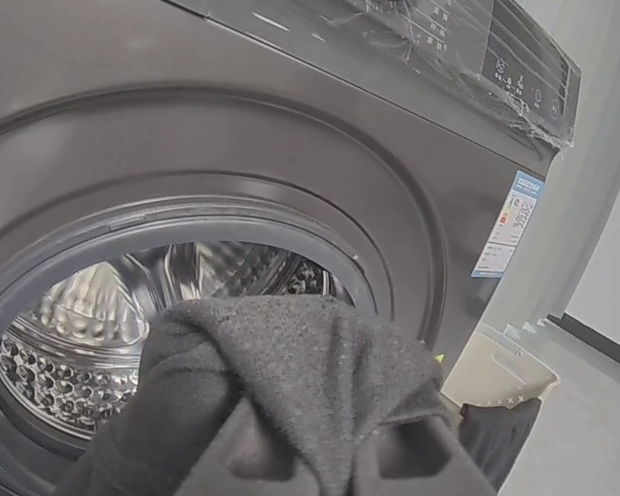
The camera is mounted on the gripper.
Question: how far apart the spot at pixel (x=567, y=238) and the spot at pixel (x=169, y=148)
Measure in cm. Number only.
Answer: 210.4

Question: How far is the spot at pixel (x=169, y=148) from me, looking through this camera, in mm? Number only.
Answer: 207

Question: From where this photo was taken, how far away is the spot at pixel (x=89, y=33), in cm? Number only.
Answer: 15.1

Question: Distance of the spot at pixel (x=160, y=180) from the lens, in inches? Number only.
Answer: 8.4

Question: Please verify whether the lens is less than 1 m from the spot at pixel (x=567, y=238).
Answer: No.

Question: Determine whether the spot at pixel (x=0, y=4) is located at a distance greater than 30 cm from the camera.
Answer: No.

